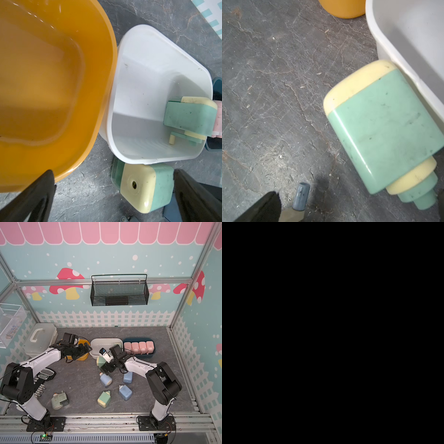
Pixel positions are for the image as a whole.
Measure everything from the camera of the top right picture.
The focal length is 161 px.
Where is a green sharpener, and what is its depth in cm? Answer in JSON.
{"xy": [384, 127], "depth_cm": 9.2}
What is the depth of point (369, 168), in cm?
8.9
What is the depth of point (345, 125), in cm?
9.4
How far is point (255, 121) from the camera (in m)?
0.19
